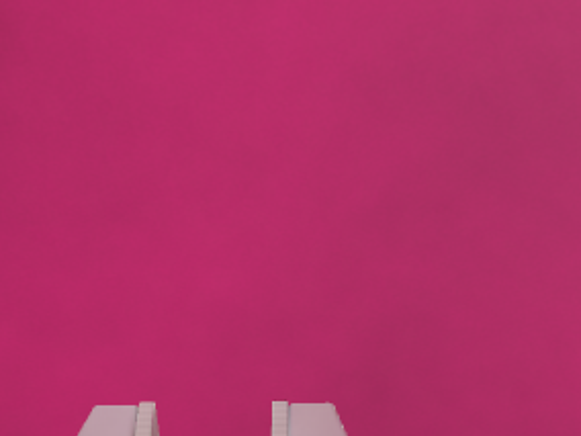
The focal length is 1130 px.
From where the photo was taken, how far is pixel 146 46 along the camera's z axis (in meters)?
0.18

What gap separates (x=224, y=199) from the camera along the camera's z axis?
199 millimetres

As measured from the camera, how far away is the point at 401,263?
0.687 feet

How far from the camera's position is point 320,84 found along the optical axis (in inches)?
7.24

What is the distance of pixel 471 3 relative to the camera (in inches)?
6.87
